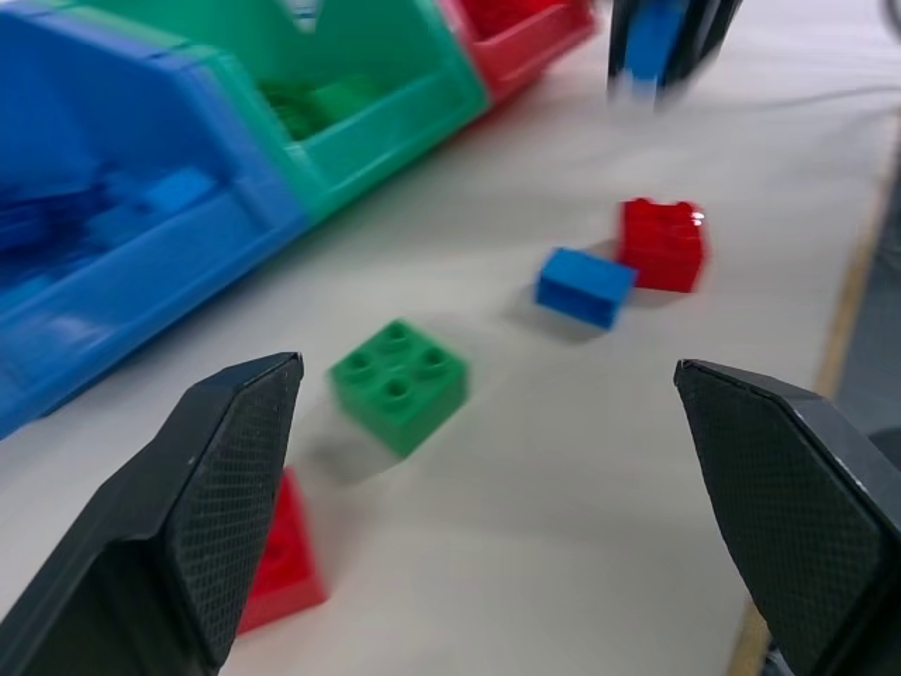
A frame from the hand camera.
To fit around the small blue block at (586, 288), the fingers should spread 1.3 in.
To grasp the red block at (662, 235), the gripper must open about 1.3 in.
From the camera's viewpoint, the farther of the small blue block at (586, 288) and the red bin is the red bin.
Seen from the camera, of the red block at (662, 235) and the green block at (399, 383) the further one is the red block.
